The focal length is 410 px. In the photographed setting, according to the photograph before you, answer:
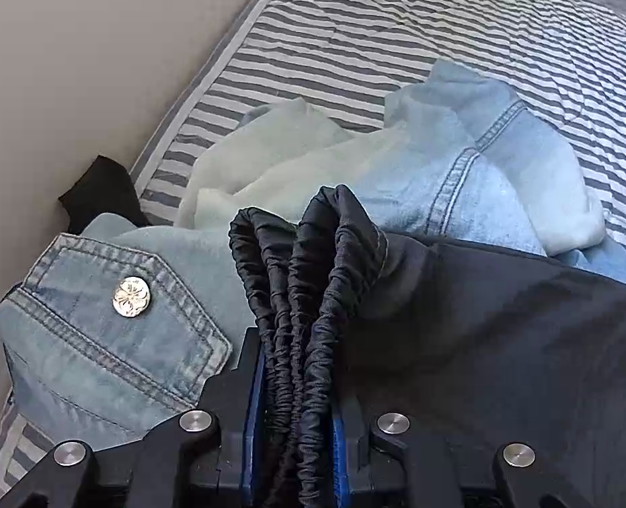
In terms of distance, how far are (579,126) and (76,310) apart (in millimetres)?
519

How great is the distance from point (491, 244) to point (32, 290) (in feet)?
0.783

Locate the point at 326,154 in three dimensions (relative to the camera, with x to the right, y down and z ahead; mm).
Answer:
(10, -72, 296)

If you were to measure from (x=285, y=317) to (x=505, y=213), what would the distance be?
0.439 feet

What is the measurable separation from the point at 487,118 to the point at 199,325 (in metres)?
0.295

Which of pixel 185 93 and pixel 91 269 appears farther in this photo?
pixel 185 93

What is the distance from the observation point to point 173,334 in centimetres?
19.2

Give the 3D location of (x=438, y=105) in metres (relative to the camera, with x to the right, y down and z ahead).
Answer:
(0.111, -0.128, 0.336)

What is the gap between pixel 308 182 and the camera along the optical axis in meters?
0.274

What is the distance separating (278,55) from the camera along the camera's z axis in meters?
0.437

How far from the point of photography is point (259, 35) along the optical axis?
1.497ft

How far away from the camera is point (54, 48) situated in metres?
0.248

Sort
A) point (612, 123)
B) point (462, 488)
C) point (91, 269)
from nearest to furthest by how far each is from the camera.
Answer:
point (462, 488), point (91, 269), point (612, 123)

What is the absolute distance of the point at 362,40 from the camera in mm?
458

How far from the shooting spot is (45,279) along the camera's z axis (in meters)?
0.191

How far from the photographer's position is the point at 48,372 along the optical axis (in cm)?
17.3

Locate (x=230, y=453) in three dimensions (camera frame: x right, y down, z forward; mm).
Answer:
(-15, 38, 72)

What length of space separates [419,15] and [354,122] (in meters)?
0.250

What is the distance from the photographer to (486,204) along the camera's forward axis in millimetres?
190

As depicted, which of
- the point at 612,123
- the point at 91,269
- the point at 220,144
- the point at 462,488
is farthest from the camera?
the point at 612,123

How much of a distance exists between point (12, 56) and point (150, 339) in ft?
0.750

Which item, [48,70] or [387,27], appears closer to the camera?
[48,70]
